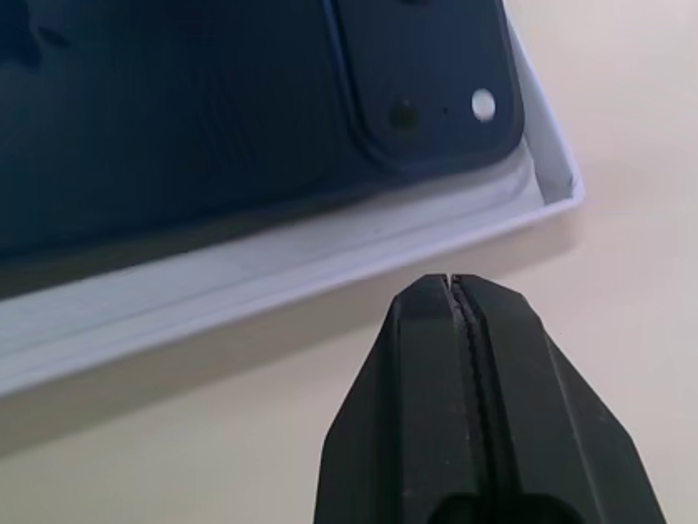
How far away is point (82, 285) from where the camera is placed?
12.5 cm

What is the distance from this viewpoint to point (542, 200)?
16.4 centimetres

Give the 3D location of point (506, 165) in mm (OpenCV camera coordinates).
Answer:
(39, -24, 160)

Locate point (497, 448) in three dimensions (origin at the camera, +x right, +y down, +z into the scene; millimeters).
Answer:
(14, 18, 62)

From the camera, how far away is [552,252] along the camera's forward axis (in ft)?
0.527

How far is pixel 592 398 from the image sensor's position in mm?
68

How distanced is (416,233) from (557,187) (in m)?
0.041

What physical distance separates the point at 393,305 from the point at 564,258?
9.3 cm

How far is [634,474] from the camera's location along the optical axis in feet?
0.203

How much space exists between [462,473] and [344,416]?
0.015 m

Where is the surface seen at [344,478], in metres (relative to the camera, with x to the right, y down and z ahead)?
(0.000, 0.021, 0.064)

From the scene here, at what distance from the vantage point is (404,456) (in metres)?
0.060

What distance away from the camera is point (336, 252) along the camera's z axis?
14.2 cm

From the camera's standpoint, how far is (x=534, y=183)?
0.536 ft

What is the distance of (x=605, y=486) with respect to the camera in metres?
0.060
